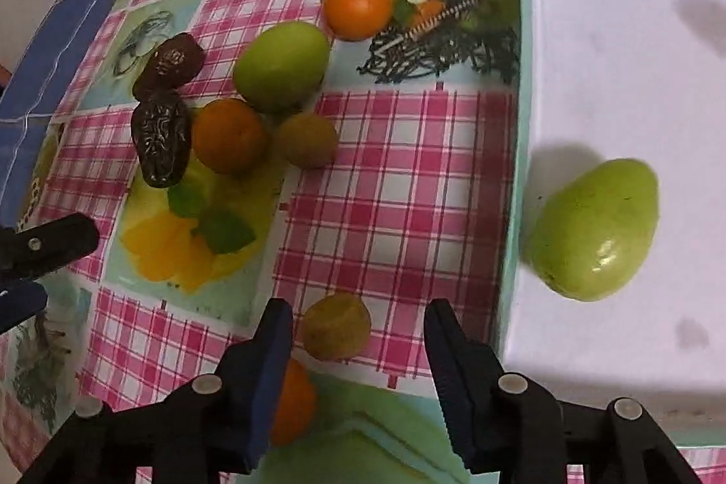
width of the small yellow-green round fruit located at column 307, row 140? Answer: ~26 mm.
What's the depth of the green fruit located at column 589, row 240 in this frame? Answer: ~101 mm.
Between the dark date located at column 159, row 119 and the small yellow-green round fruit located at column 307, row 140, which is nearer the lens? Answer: The small yellow-green round fruit.
